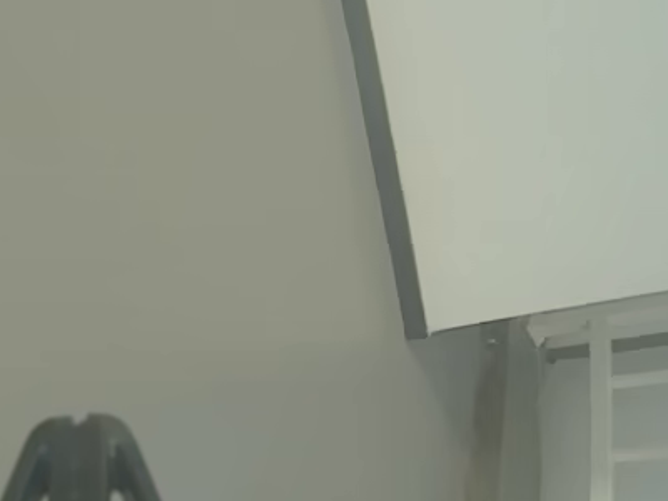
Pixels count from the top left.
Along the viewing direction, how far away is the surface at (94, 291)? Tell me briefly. About 30.5 in from the camera.
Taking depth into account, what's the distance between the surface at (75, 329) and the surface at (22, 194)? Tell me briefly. 5.4 in
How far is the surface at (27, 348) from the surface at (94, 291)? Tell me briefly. Close to 4.1 in.
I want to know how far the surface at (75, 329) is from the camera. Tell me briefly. 29.0 in from the camera.
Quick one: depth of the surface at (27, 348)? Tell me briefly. Around 27.2 in.
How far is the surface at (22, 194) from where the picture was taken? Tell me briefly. I'd estimate 28.3 in.
